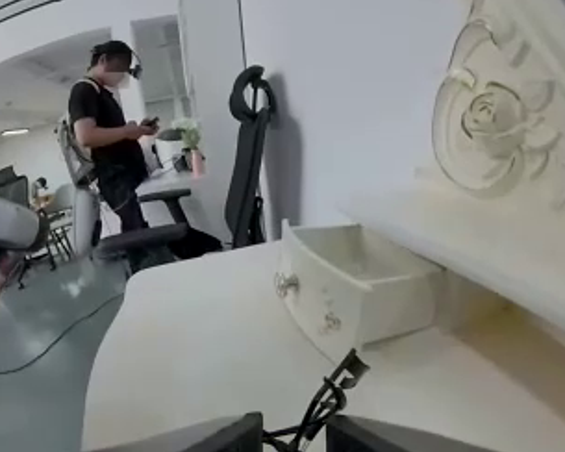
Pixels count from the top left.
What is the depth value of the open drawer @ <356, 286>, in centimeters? About 18.1 centimeters
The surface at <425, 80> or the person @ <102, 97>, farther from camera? The person @ <102, 97>
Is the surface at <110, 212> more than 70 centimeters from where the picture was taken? Yes
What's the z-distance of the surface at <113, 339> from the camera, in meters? About 0.255 meters
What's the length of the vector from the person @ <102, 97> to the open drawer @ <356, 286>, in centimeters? About 182.9 centimeters
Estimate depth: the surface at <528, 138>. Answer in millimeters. About 209 millimeters
